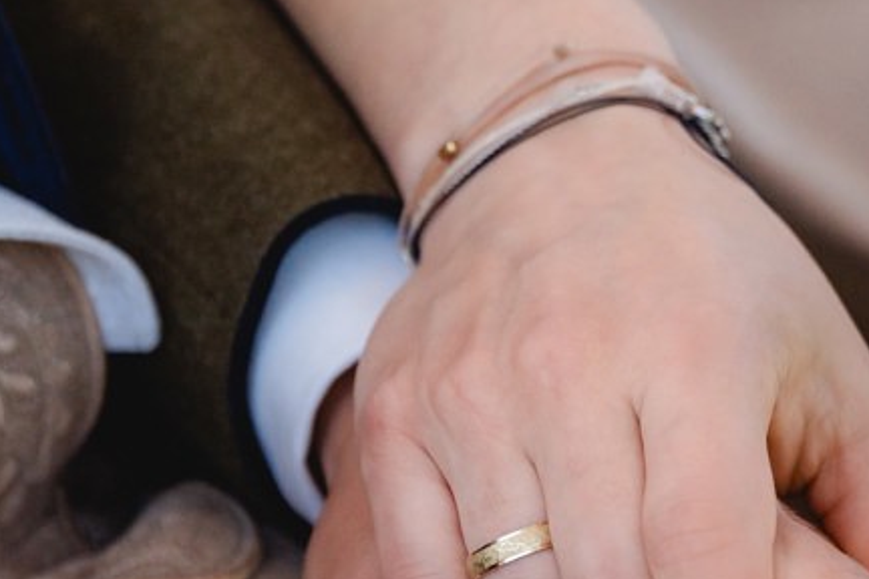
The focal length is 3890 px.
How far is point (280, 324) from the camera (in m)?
0.766
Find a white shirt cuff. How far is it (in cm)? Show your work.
Pixel: (314, 338)
Opposite edges: (276, 487), (357, 212)
Size in pixels = √((357 - 276)² + (487 - 212)²) = 287 px
True size ≈ 5.7 cm
Depth = focal length · true size / size in pixels = 3890 · 5.7 / 287 = 77.3 cm
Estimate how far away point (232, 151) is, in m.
0.764
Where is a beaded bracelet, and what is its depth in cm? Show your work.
Pixel: (556, 107)
Opposite edges: (411, 191), (684, 75)
Size in pixels = √((684 - 411)² + (191 - 75)²) = 297 px
True size ≈ 5.7 cm
Depth = focal length · true size / size in pixels = 3890 · 5.7 / 297 = 74.7 cm
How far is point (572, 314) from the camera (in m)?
0.691
